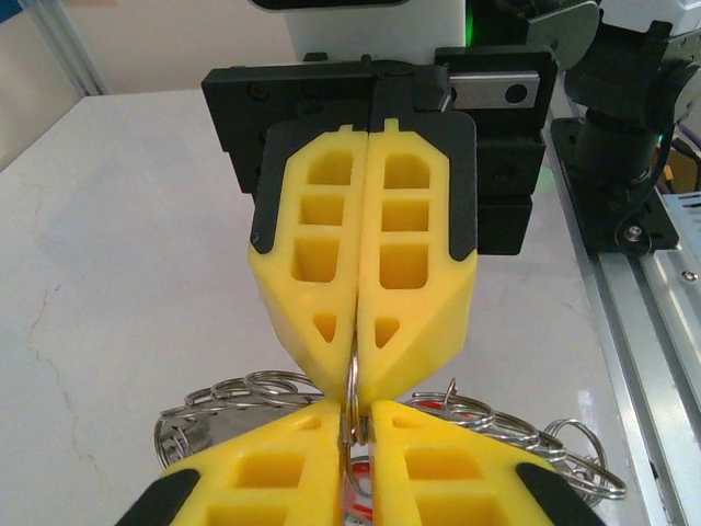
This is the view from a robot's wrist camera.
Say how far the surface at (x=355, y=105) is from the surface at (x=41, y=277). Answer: 17.5 inches.
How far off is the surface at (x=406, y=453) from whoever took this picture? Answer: 2.7 inches.
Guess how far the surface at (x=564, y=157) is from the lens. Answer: 17.3 inches.
